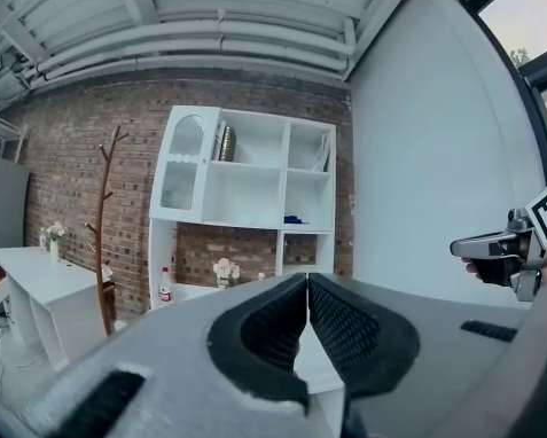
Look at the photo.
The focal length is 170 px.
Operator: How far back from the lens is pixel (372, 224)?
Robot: It's roughly 106 cm from the lens.
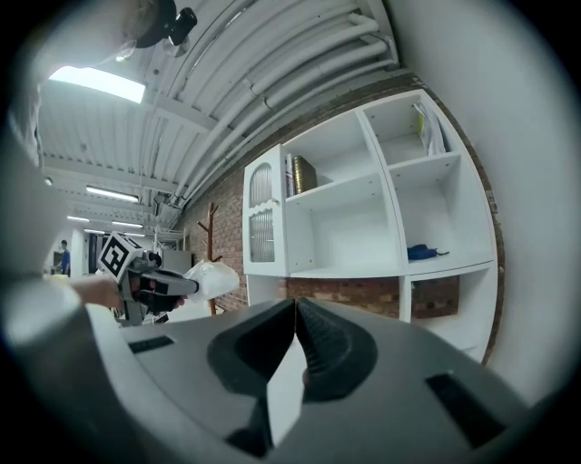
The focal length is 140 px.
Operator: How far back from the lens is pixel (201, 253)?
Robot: It's roughly 193 cm from the lens.
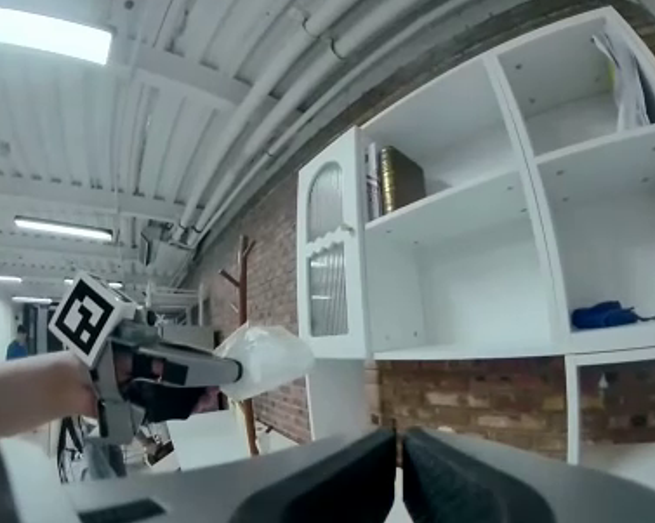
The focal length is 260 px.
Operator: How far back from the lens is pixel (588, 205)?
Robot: It's roughly 41 cm from the lens.
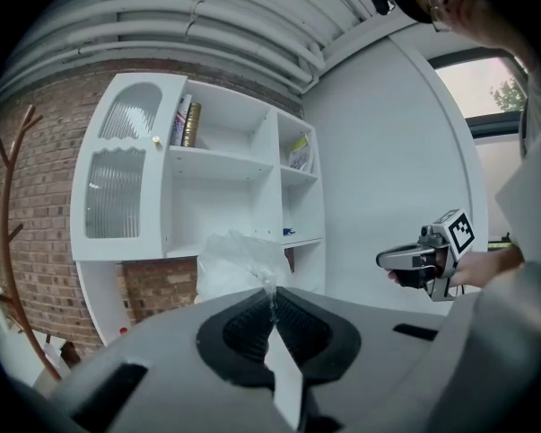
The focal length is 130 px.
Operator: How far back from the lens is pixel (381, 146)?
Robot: It's roughly 68 cm from the lens.
